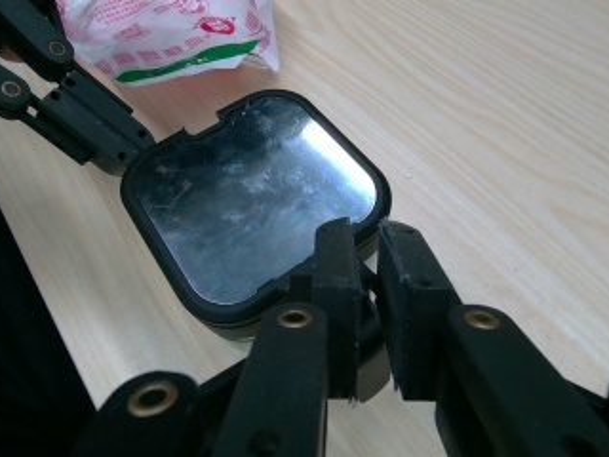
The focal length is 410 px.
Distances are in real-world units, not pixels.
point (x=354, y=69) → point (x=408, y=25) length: 0.061 meters
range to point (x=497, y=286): 0.201 meters
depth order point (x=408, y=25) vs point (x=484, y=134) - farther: point (x=408, y=25)
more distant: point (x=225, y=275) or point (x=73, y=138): point (x=73, y=138)
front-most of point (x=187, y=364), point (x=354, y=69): point (x=187, y=364)
